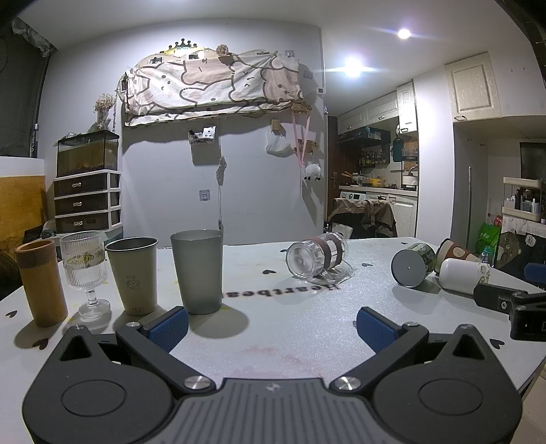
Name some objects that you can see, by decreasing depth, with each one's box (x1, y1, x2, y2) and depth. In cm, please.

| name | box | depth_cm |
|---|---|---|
| green plastic bag | [475, 223, 501, 255] | 146.8 |
| white plastic bag | [265, 131, 294, 157] | 126.6 |
| glass fish tank | [57, 130, 119, 177] | 92.2 |
| brown paper cup | [435, 238, 480, 273] | 44.3 |
| gray frosted cup | [171, 230, 223, 315] | 32.4 |
| gray frosted cup | [105, 237, 158, 316] | 30.6 |

